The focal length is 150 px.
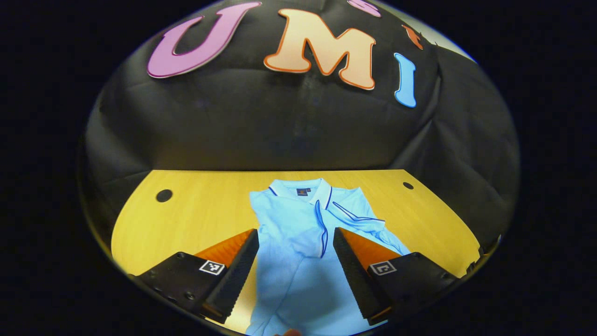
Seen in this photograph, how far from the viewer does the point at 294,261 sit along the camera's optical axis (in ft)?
0.645

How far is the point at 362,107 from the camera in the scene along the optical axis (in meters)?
0.389

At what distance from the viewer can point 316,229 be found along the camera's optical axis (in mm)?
264

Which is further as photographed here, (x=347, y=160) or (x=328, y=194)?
(x=347, y=160)

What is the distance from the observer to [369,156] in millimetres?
512

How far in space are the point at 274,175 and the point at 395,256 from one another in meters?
0.381

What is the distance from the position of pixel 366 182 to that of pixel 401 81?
1.496 ft

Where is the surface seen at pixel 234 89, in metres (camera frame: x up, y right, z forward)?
(0.224, -0.154, 0.285)

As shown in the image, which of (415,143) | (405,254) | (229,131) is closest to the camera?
(405,254)

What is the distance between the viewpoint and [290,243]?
8.98 inches

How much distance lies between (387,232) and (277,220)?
241 millimetres

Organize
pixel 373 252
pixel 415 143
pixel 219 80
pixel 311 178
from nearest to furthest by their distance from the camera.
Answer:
pixel 373 252 → pixel 219 80 → pixel 311 178 → pixel 415 143

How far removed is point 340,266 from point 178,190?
1.328 ft

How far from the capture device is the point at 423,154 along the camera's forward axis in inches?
23.53

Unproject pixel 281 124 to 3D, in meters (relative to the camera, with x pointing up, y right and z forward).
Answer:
(0.141, -0.044, 0.371)

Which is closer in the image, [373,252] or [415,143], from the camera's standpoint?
[373,252]

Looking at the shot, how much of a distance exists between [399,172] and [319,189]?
1.498ft

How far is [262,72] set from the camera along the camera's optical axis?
10.77 inches

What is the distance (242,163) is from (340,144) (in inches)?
11.97

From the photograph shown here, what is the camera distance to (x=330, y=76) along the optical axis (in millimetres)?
314

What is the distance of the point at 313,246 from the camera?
0.227 metres

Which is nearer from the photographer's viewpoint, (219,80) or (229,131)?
(219,80)

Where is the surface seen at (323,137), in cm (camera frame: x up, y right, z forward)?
(11.4, 7.4, 42.4)
